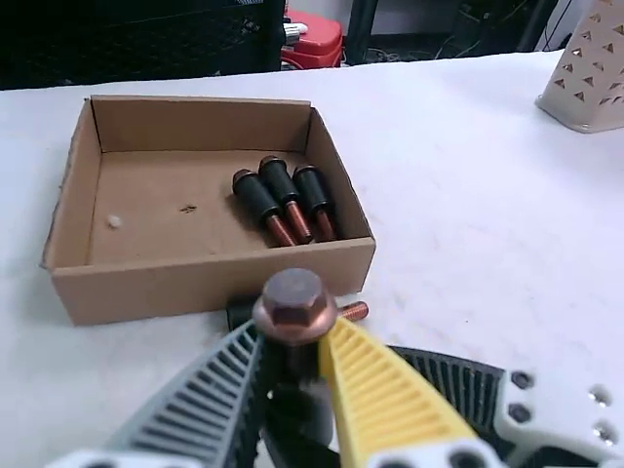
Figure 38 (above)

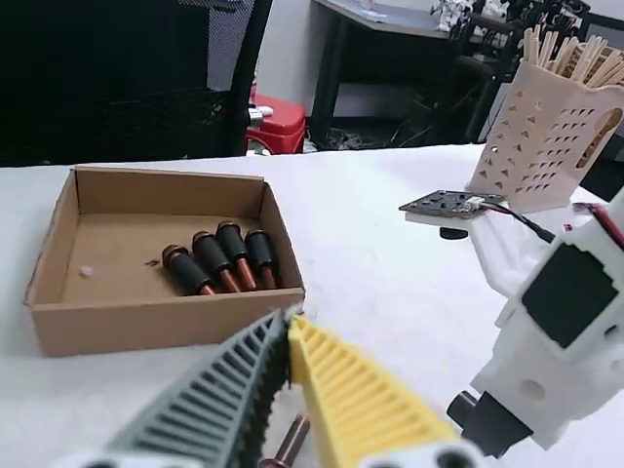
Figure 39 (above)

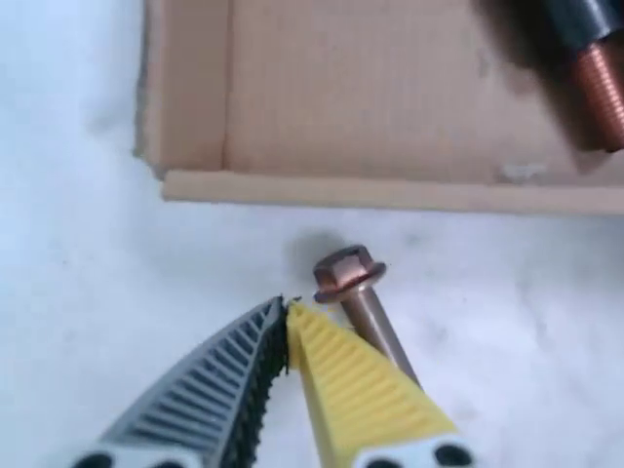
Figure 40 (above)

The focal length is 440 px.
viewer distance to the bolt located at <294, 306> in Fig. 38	11.3 cm.
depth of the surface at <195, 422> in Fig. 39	8.9 cm.
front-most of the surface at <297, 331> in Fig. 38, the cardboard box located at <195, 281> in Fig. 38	The surface at <297, 331> in Fig. 38.
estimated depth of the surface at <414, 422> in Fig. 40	8.6 cm.
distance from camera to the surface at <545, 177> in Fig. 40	19.5 cm.
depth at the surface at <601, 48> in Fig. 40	17.7 cm.
